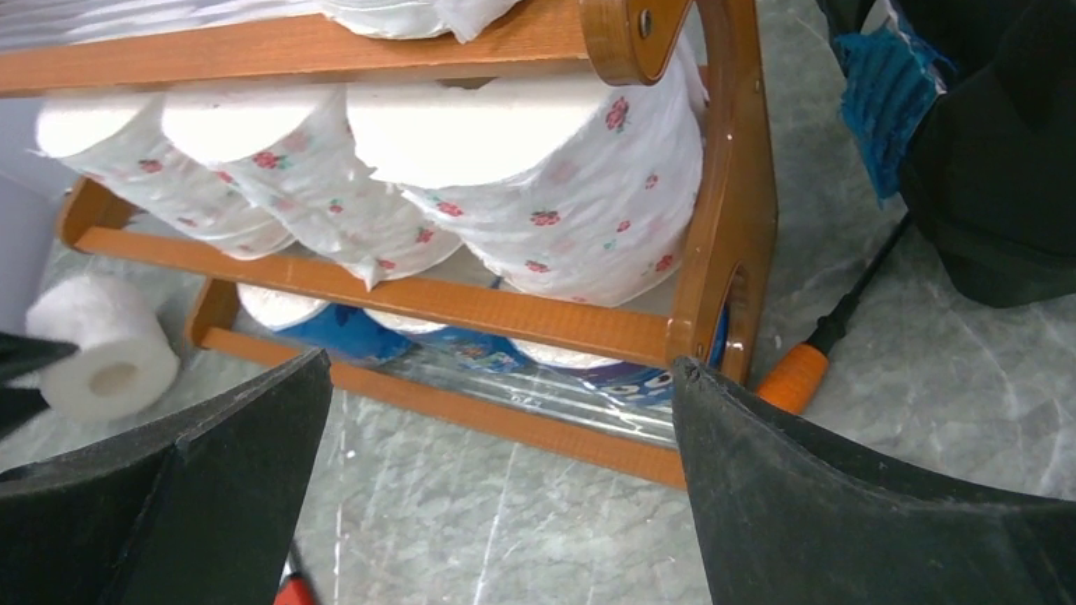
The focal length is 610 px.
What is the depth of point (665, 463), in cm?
35.8
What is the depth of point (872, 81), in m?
0.29
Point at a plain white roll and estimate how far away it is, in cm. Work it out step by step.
Location: (99, 386)
Opposite edges: (60, 282), (130, 413)
Size in pixels = sqrt((130 - 60)^2 + (413 - 282)^2) = 149 px
Actual size: about 14.1 cm
Distance = focal length * actual size / size in pixels = 610 * 14.1 / 149 = 57.7 cm
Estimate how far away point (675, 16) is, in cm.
15.8
